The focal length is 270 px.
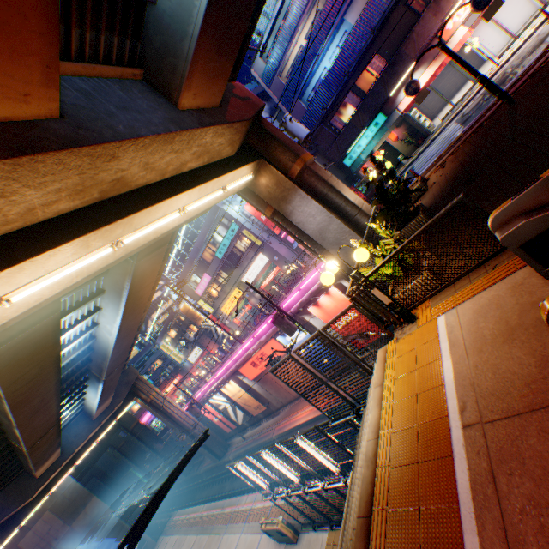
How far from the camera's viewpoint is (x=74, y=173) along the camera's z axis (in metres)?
5.05

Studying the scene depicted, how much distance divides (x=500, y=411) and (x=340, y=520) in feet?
41.5

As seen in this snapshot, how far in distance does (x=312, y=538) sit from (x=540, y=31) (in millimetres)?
27316

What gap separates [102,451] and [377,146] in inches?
2468

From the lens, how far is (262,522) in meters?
14.3

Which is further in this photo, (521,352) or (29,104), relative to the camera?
(29,104)

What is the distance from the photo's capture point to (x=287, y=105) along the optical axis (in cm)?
2391

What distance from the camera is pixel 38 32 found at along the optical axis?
3979 mm

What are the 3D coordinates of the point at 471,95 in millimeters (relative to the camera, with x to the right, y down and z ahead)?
(12282, -11158, 17125)

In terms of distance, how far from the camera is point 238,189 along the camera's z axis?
12031 mm

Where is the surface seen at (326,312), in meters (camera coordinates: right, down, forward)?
(3.32, 2.44, 17.55)

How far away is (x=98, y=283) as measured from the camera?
45.0 feet

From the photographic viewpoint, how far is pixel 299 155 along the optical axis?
11.9 m

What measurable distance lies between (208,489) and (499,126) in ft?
137

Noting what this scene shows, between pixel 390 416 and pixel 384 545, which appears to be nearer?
pixel 384 545

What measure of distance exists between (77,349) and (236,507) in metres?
16.6

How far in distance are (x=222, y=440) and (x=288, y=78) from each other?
38573 millimetres

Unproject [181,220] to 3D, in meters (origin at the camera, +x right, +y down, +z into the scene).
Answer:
(-3.04, -1.78, 8.96)

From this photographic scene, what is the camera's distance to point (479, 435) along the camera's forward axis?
2959 mm

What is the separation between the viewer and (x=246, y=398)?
1056 inches

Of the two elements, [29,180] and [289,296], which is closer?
[29,180]

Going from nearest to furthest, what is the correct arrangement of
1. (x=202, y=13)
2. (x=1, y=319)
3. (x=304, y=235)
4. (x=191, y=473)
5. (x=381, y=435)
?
(x=381, y=435), (x=1, y=319), (x=202, y=13), (x=304, y=235), (x=191, y=473)

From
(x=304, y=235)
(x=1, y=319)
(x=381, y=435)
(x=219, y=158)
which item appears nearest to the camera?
(x=381, y=435)
